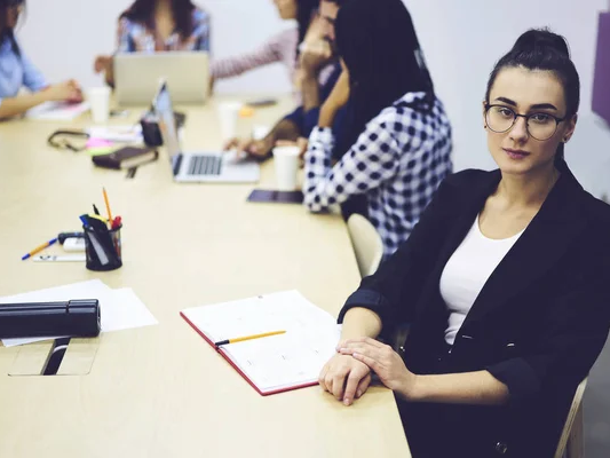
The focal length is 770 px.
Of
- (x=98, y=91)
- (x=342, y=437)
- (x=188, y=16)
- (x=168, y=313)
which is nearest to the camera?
(x=342, y=437)

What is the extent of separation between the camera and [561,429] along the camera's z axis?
55.4 inches

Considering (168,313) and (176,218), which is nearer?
(168,313)

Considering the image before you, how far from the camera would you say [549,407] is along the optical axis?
1.37 metres

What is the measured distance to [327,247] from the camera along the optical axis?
1989mm

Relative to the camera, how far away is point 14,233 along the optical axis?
206cm

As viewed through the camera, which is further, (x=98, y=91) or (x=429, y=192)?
(x=98, y=91)

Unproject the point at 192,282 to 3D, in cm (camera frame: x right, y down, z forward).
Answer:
(-25, 12, 176)

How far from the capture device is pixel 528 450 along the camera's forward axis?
1.43m

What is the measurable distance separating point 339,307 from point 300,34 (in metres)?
2.15

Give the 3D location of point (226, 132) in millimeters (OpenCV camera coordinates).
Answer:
(-314, -385, 3086)

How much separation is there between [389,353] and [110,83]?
9.21 ft

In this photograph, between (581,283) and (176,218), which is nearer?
(581,283)

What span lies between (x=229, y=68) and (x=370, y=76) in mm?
1974

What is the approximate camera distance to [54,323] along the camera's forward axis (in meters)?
1.49

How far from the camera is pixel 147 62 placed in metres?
3.45

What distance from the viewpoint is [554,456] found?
4.66ft

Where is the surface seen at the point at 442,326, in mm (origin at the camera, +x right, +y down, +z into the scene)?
(290, 207, 1630)

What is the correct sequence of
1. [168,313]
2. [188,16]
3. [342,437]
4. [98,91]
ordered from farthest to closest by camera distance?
[188,16] > [98,91] > [168,313] > [342,437]

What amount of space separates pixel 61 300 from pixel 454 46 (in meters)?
3.55

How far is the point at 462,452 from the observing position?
1.52m

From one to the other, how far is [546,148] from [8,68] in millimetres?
2877

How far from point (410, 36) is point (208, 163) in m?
0.89
